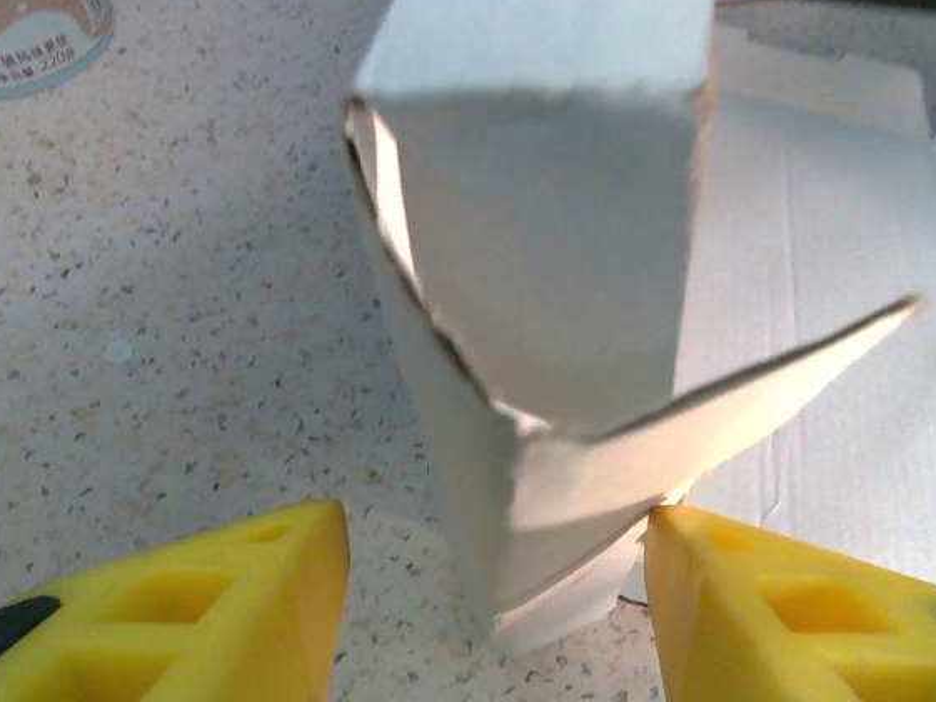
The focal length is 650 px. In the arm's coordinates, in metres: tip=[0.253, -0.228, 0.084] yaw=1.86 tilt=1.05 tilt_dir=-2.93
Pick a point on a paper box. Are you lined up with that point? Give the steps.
Paper box: pixel (529, 110)
Where the gripper would land if lowered vertically: (456, 608)
Gap right in the image ≈ -0.007 m, after correcting for the viewing angle (in raw pixels, the point is right of the landing spot)
Gap up in the image ≈ 0.016 m
Image right, in the arm's axes = (cos(yaw), sin(yaw)) = (cos(1.86), sin(1.86)) = (-0.285, 0.958)
Image up, in the arm's axes = (-sin(yaw), cos(yaw)) = (-0.958, -0.285)
Move = gap right · image right + gap up · image up = -0.007 · (-0.285, 0.958) + 0.016 · (-0.958, -0.285) = (-0.013, -0.011) m
Target = tip + move = (0.253, -0.228) + (-0.013, -0.011) = (0.240, -0.239) m
Distance to move = √((-0.013)² + (-0.011)²) = 0.017 m
Lined up (within 0.02 m)? 0.017 < 0.02, so yes
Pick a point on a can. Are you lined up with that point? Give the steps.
Can: pixel (32, 9)
Where the gripper would land if lowered vertically: (456, 608)
Gap right in the image ≈ -0.143 m
Gap up in the image ≈ 0.164 m
Image right, in the arm's axes = (cos(yaw), sin(yaw)) = (cos(1.86), sin(1.86)) = (-0.285, 0.958)
Image up, in the arm's axes = (-sin(yaw), cos(yaw)) = (-0.958, -0.285)
Move = gap right · image right + gap up · image up = -0.143 · (-0.285, 0.958) + 0.164 · (-0.958, -0.285) = (-0.116, -0.184) m
Target = tip + move = (0.253, -0.228) + (-0.116, -0.184) = (0.137, -0.412) m
Distance to move = √((-0.116)² + (-0.184)²) = 0.218 m
Lined up (within 0.02 m)? 0.218 ≥ 0.02, so no
